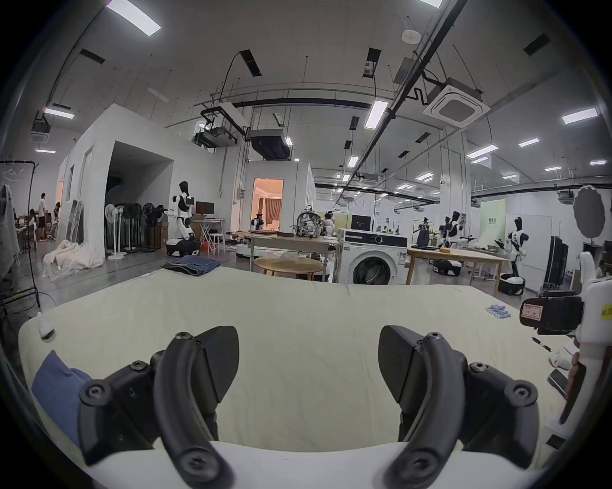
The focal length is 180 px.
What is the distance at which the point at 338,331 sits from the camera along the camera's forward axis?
1.714ft

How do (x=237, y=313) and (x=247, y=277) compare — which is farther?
(x=247, y=277)

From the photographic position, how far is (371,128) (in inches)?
150.49

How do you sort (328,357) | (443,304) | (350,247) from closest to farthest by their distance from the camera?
1. (328,357)
2. (443,304)
3. (350,247)

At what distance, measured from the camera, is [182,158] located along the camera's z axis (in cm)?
404.2

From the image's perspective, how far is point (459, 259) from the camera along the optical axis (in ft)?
4.679

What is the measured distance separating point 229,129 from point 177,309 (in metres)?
6.607

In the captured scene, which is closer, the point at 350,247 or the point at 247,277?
the point at 247,277

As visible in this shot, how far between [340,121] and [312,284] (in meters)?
7.819

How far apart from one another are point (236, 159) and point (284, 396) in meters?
6.787

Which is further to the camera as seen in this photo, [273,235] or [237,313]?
[273,235]

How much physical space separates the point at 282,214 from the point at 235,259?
3168 mm

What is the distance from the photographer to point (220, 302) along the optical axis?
0.604 metres

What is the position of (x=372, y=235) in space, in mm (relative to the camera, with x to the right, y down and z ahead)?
(564, -78, 1483)

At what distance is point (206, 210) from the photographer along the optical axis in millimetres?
5028

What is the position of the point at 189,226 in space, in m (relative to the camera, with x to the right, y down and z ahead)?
(-2.477, -0.398, 3.339)

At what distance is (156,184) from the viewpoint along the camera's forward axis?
3.818 m

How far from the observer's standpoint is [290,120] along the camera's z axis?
6552 mm

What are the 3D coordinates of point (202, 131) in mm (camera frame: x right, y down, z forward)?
(-3452, -3801, 4636)

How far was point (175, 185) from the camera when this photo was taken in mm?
3999

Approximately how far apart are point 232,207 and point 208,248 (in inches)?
90.82

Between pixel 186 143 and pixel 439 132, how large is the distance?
30.376 feet

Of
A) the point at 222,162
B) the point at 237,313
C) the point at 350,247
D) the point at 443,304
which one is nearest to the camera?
the point at 237,313
